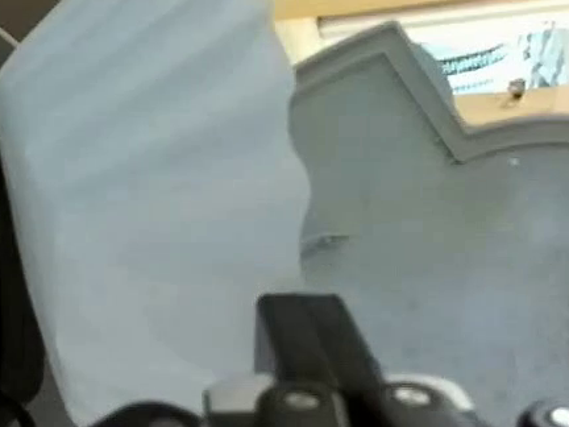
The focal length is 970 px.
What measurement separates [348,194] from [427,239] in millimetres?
33

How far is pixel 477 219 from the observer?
0.36m

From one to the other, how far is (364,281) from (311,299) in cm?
21.6

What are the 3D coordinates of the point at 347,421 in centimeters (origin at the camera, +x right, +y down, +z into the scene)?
(0.8, 2.7, 12.6)

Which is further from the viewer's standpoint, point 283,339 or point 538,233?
point 538,233

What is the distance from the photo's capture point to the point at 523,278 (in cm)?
36.2

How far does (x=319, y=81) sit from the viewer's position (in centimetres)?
36.9

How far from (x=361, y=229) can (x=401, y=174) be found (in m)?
0.03

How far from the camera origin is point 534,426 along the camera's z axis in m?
0.13

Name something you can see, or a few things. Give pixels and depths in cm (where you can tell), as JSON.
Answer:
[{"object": "white pleated paper filter", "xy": [149, 179]}, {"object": "raised lid", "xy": [548, 284], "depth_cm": 35.9}]

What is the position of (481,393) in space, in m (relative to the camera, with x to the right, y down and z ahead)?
(0.071, 0.067, 0.370)

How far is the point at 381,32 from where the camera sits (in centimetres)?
35.8

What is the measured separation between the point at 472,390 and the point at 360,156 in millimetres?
96

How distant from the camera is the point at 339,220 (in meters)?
0.38

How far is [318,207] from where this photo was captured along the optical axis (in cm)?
38.1

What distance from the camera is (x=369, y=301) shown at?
38.1cm
